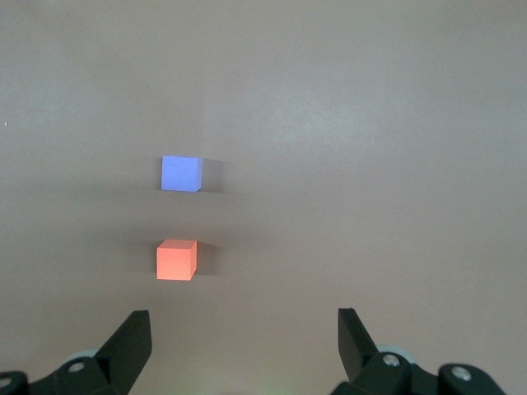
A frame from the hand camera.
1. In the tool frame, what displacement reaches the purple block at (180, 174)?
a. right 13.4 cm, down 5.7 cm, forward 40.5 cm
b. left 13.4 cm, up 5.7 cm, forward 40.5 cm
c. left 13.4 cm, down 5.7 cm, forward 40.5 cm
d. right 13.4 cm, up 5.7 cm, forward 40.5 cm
b
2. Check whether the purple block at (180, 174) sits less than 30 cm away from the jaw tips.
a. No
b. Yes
a
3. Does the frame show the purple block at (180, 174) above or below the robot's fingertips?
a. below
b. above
b
